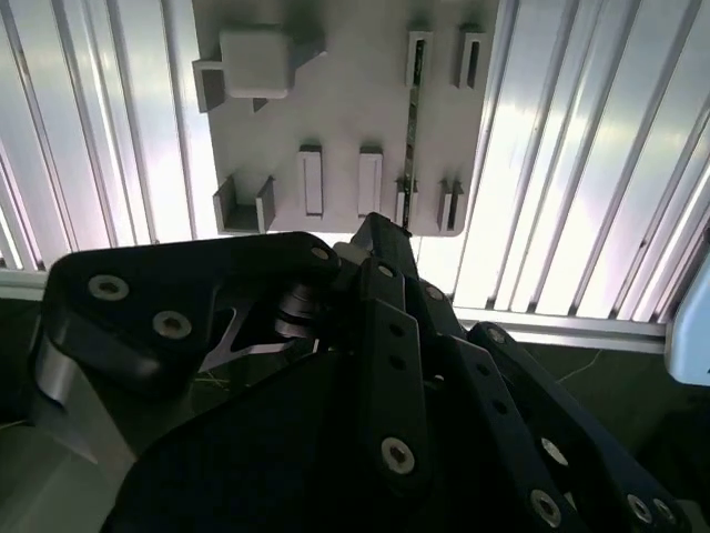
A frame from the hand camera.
What is the depth value of the grey holder plate at 334,112? Give it in cm. A rough figure will do. Reply in plain English.
That's 33 cm.
Depth to the spot at pixel 332,144, please. Give it in cm. A rough figure will do. Reply in plain English.
Somewhere near 34 cm.
Camera-to-spot at pixel 549,76 range? Give it in cm. A rough figure will do. Reply in plain English.
32 cm.
which one is more distant the spot at pixel 627,41 or the spot at pixel 609,293
Reply in plain English.
The spot at pixel 609,293 is the more distant one.
Find which of the spot at pixel 668,77 and the spot at pixel 620,285 lies farther from the camera. Reply in plain English.
The farther one is the spot at pixel 620,285.
